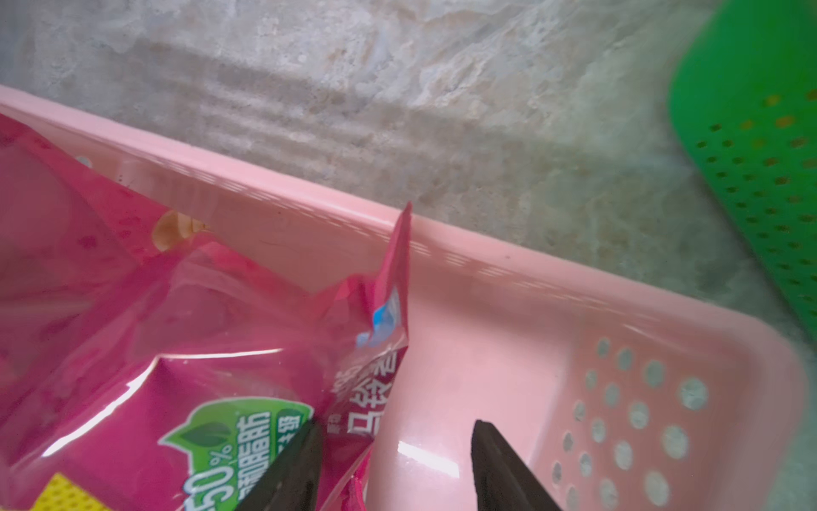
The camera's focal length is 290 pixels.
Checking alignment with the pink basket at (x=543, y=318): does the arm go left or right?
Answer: right
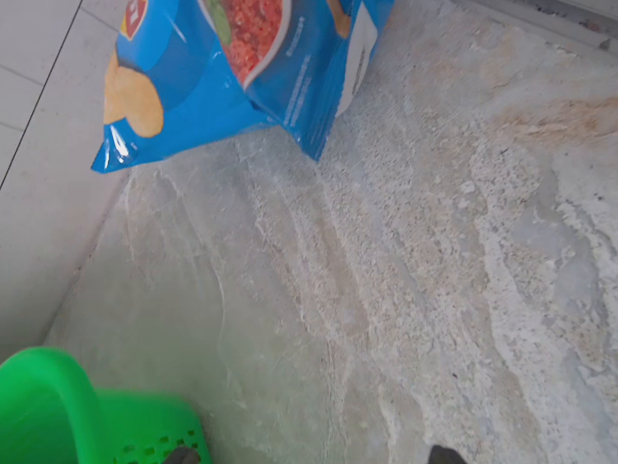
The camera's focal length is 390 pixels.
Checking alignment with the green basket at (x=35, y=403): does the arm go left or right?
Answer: left
